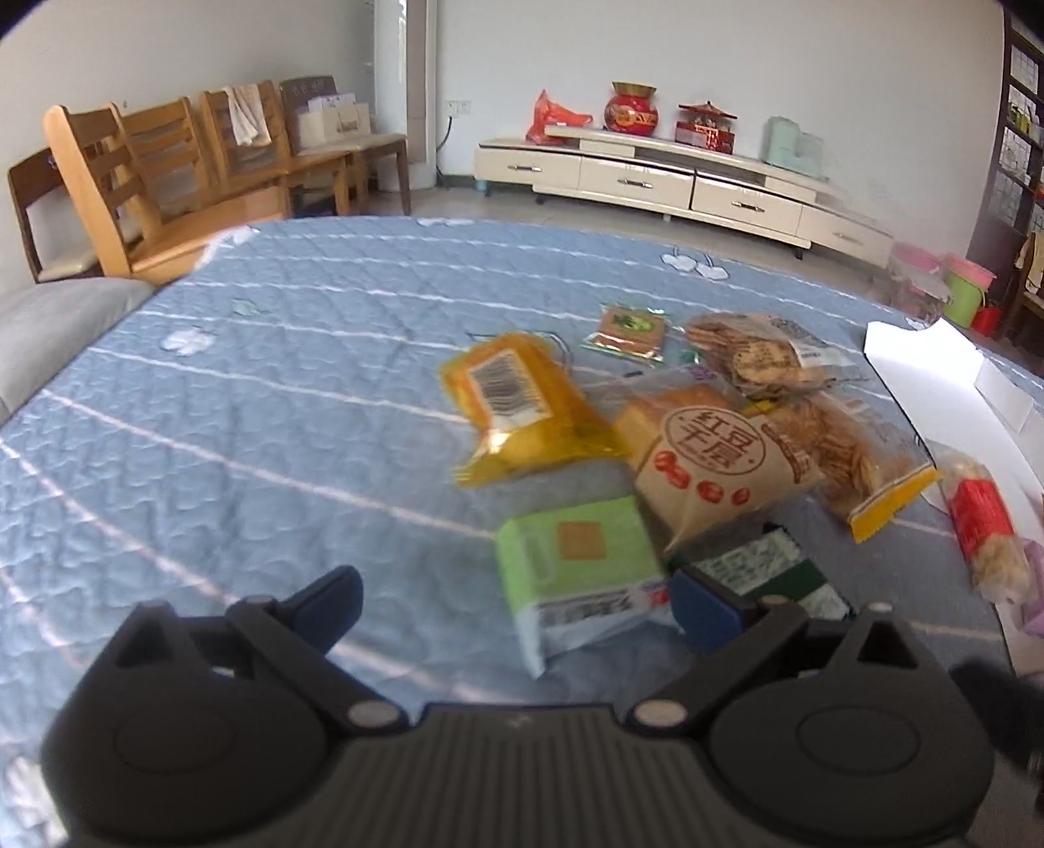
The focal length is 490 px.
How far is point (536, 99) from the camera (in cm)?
208.0
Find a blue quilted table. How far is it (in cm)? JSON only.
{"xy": [274, 417], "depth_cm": 24.1}
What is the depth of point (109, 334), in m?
0.33
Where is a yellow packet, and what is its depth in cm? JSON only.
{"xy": [515, 405], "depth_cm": 18.5}
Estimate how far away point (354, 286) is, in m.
0.36
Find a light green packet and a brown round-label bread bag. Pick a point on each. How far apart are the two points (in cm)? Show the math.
Light green packet: pixel (580, 567), depth ≈ 15.8 cm
Brown round-label bread bag: pixel (710, 463), depth ≈ 17.8 cm
Gap across the image ≈ 6.3 cm
Depth gap = 17.8 - 15.8 = 2.0 cm
Total distance = √(gap across the image² + depth gap²) = √(6.3² + 2.0²) = 6.6 cm
